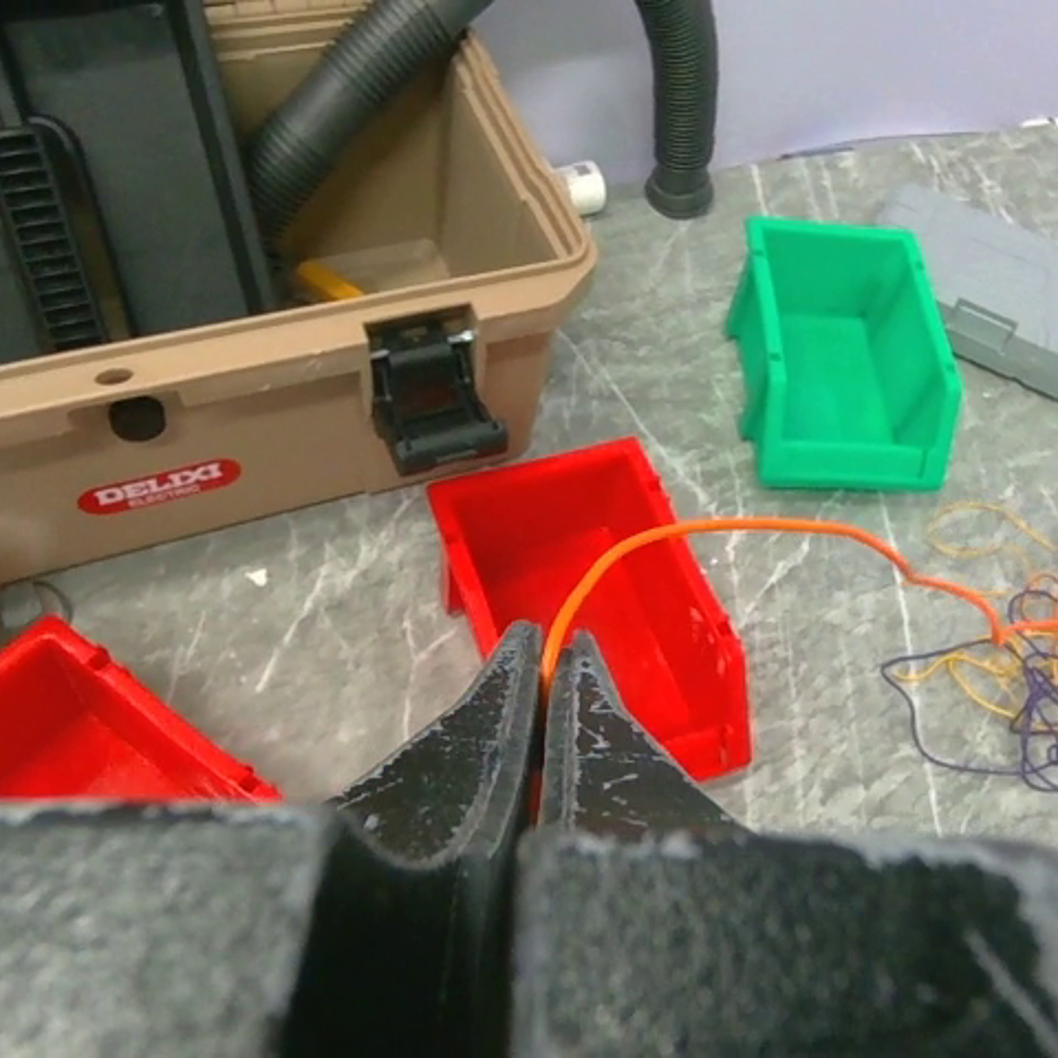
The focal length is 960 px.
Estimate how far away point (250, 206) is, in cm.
49.6
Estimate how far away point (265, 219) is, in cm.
55.0
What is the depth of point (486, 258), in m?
0.57
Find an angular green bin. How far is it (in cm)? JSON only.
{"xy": [836, 325], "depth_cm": 70.0}
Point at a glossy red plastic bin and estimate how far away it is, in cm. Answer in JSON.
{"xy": [532, 516], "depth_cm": 53.6}
